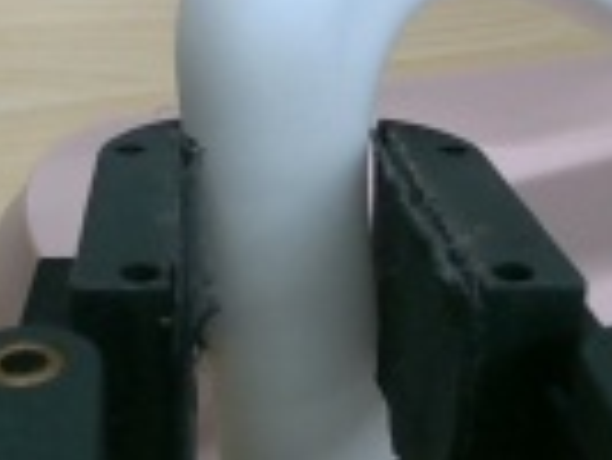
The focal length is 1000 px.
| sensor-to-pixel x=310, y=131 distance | 4 inches |
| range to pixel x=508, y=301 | 3 inches |
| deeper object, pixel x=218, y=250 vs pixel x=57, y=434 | Pixel x=218, y=250 |
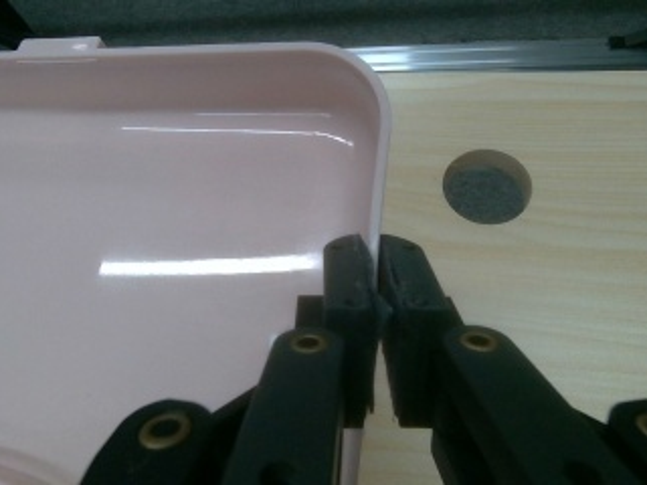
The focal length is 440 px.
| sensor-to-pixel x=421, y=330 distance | 3 inches |
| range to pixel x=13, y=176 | 8 inches |
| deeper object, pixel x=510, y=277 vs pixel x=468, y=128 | Pixel x=468, y=128 |
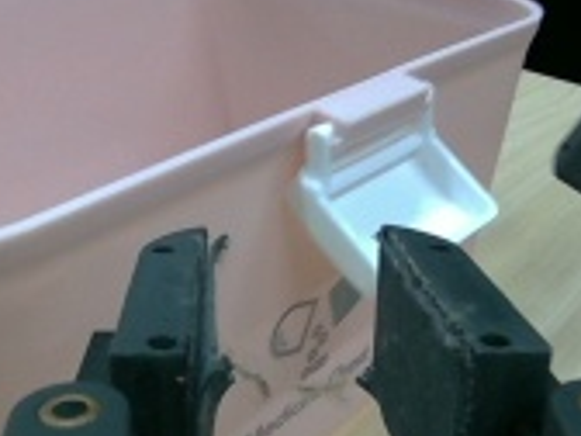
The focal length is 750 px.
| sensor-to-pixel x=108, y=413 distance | 3 inches |
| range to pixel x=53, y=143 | 12 inches |
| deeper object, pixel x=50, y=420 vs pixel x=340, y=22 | Pixel x=340, y=22 |
